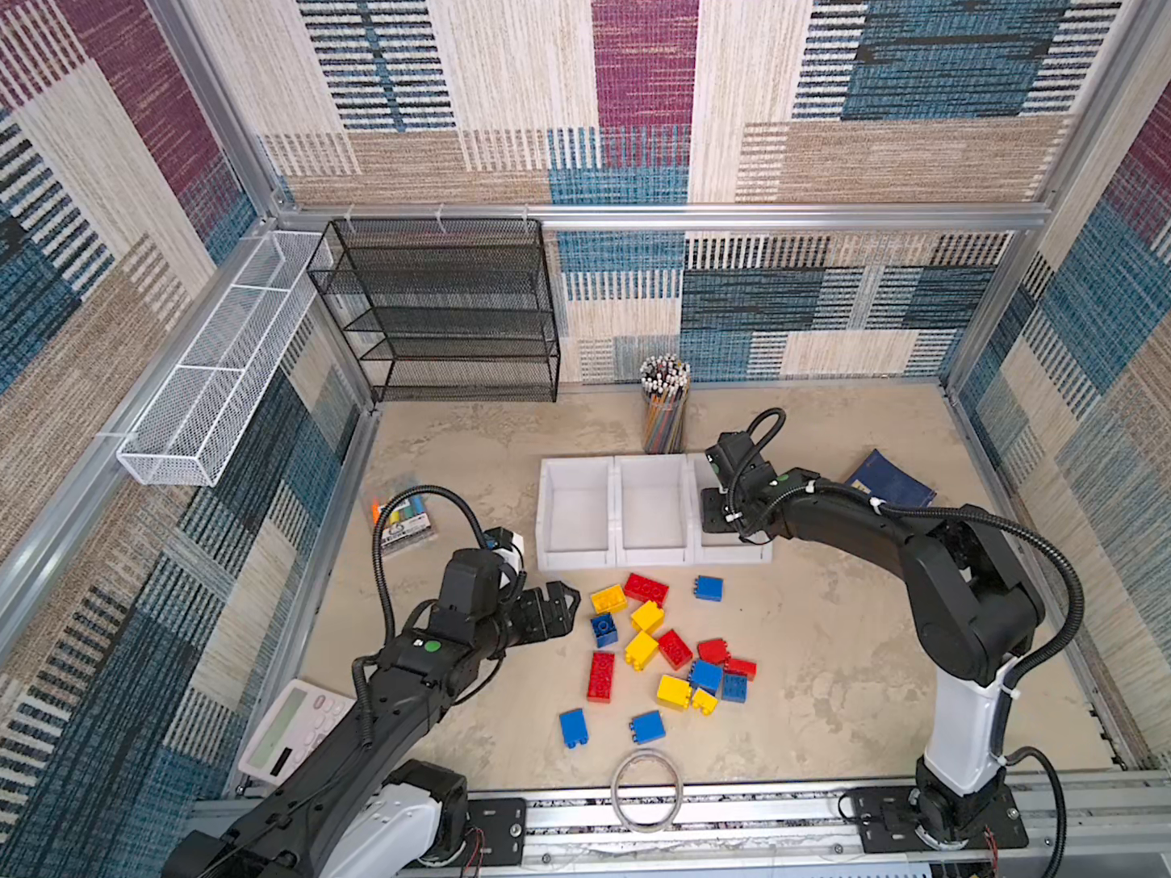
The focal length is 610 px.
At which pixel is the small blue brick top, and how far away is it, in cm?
(705, 588), 94.5 cm
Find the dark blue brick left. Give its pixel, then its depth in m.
(604, 627), 0.875 m
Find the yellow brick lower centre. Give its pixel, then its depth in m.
(643, 647), 0.871 m
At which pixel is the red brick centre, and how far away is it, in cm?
(671, 646), 88.4 cm
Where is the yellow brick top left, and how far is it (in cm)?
(612, 601), 93.2 cm
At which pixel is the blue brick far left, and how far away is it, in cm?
(574, 727), 81.8 cm
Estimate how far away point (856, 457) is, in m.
1.11
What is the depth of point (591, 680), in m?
0.86
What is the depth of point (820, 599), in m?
0.94
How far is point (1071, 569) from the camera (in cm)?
46.5
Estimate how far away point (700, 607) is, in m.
0.93
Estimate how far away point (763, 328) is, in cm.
117.8
